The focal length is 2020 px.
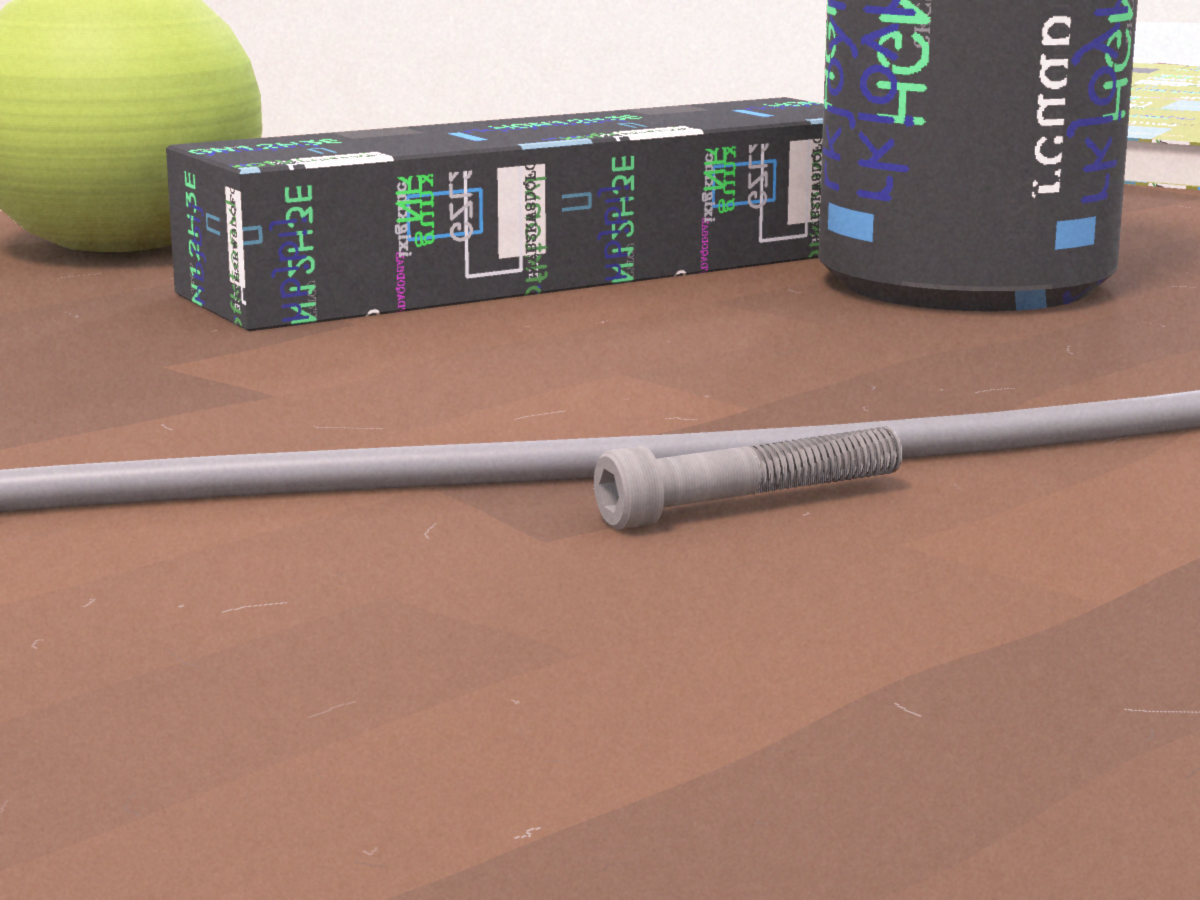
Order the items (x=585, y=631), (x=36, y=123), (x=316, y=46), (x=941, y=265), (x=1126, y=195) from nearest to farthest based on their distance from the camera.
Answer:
1. (x=585, y=631)
2. (x=941, y=265)
3. (x=36, y=123)
4. (x=1126, y=195)
5. (x=316, y=46)

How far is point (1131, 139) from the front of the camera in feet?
2.065

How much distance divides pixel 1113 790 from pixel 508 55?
280.1cm

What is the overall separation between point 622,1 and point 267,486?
2649 mm

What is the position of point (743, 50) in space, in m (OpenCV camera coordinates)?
(0.204, -0.568, 2.877)

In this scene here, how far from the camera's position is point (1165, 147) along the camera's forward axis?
627 mm

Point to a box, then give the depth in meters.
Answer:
[490, 208], 0.465 meters

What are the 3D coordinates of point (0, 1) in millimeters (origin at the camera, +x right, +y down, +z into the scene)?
(-921, -689, 3107)

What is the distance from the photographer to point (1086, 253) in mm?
460

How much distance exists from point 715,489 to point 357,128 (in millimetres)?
2790

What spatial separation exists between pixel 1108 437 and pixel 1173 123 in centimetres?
33.1

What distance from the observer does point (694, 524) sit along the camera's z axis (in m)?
0.317

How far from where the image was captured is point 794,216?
0.512 m

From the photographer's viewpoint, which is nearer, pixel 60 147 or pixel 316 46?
pixel 60 147

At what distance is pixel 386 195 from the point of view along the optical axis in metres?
0.450

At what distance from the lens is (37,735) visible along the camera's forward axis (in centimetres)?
24.2

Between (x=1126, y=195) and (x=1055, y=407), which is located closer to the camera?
(x=1055, y=407)

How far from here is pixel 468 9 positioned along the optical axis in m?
2.948
